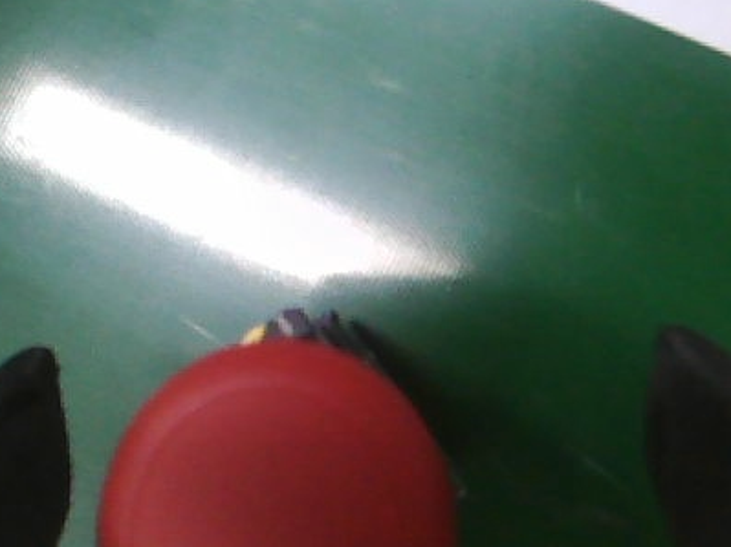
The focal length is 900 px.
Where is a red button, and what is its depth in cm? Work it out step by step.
Pixel: (277, 489)
Edge pixels: (109, 481), (447, 481)
Span in pixels = 447 - 109 = 338 px
Physical span ≈ 3.8 cm
Depth = focal length × physical span / span in pixels = 900 × 3.8 / 338 = 10.1 cm
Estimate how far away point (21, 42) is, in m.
0.186
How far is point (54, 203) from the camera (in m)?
0.180
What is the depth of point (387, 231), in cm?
17.5
